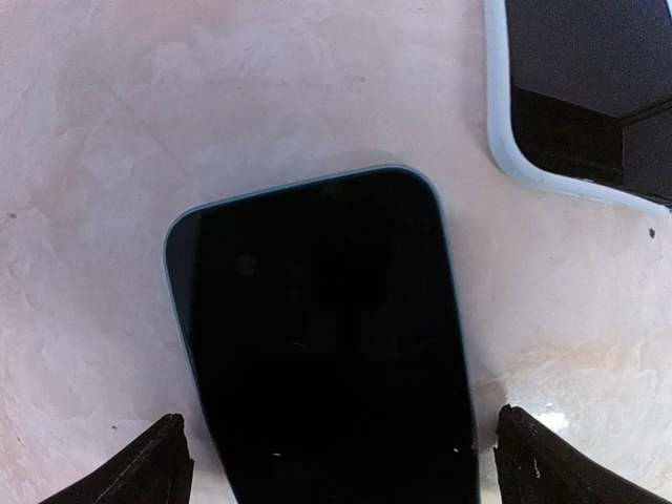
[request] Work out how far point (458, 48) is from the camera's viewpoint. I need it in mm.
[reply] 89 mm
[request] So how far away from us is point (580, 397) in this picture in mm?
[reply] 93 mm
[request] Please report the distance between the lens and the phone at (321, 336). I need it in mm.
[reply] 90 mm
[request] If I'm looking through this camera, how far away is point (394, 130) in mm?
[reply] 92 mm
